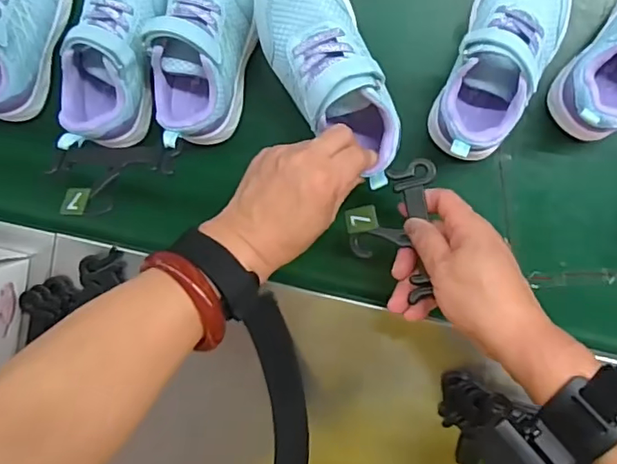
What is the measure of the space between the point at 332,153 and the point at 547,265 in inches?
8.43

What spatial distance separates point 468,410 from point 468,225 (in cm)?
16.3

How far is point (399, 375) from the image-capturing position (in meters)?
0.49

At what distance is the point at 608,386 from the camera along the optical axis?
29.1 cm

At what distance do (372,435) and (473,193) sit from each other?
0.23m

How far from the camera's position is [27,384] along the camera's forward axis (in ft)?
0.89

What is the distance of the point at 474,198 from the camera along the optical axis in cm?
44.1

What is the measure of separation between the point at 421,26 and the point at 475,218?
0.578 feet

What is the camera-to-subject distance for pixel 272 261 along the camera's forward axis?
36.6 cm

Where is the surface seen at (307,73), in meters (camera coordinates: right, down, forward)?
(0.000, -0.111, 0.373)

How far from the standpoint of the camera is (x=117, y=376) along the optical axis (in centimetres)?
29.9

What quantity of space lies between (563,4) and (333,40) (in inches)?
6.82

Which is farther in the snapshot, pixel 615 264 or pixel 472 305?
pixel 615 264

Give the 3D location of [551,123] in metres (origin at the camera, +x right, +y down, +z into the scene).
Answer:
(0.197, -0.088, 0.426)

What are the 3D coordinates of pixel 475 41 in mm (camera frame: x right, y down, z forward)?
(114, -129, 356)

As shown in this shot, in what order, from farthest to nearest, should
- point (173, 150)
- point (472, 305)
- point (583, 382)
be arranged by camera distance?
point (173, 150) → point (472, 305) → point (583, 382)

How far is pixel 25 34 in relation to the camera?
0.45 m

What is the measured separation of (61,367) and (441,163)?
304 millimetres

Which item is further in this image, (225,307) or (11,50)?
(11,50)

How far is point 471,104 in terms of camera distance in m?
0.42

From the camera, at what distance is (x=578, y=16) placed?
1.331 feet

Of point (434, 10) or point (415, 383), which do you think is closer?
point (434, 10)

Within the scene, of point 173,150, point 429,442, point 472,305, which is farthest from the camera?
point 429,442
